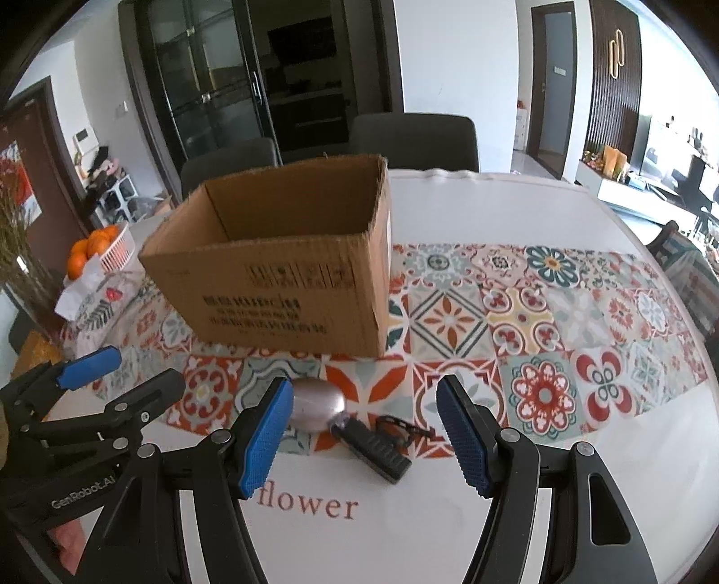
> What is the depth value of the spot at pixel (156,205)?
1392 millimeters
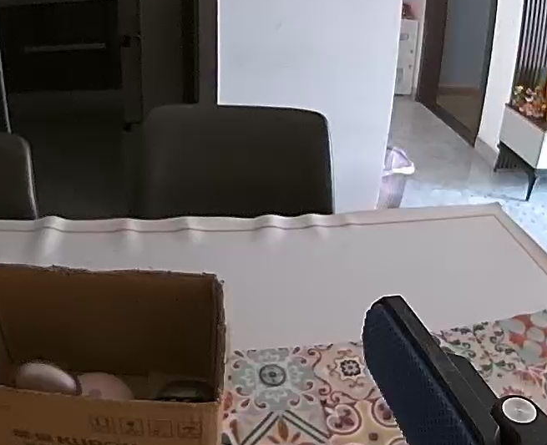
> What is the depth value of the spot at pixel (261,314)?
654 millimeters
